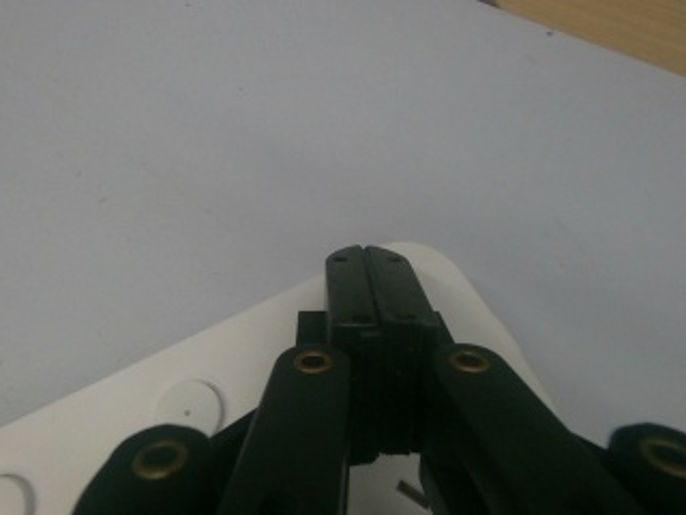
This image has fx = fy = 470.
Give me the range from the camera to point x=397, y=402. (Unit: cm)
It's about 7.6 centimetres away.
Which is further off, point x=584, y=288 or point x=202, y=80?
Point x=202, y=80 is further.
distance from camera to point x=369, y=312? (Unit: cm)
7.7 centimetres or so.
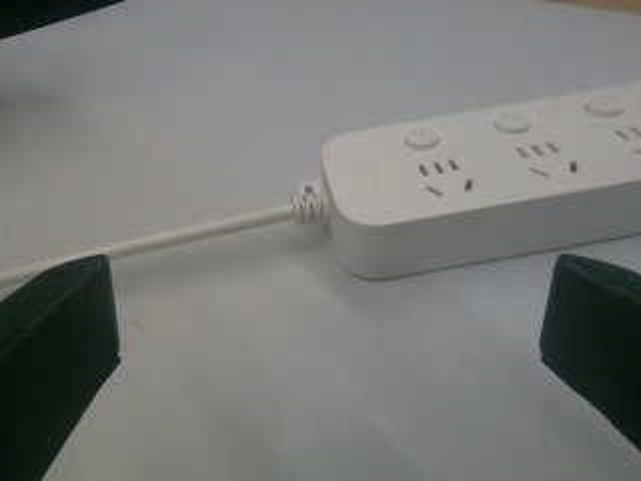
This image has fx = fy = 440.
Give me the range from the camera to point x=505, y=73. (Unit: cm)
It's about 29.0 centimetres away.
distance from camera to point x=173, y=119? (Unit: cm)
29.0 centimetres or so.
